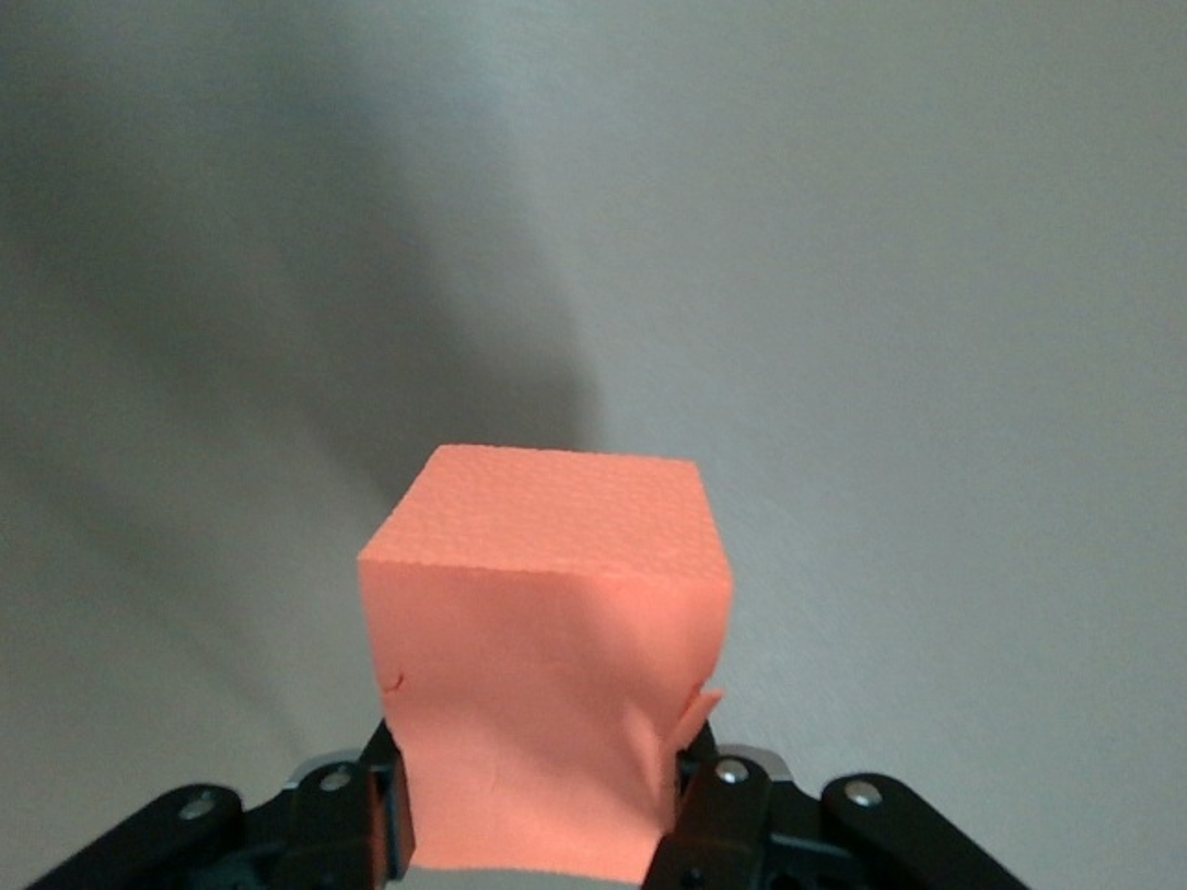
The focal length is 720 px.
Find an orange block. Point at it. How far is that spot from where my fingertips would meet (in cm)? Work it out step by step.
Where the fingertips would meet: pixel (550, 709), depth ≈ 16.4 cm
Orange block: pixel (546, 588), depth ≈ 12.0 cm
Forward = object depth − fingertip depth = 12.0 − 16.4 = -4.4 cm
Right of the fingertips ≈ 0.2 cm
Down from the fingertips ≈ -3.6 cm
Distance = √(forward² + right² + down²) = √((-4.4)² + 0.2² + (-3.6)²) = 5.7 cm
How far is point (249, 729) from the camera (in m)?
0.245
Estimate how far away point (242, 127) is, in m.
0.221
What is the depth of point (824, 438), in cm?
24.9
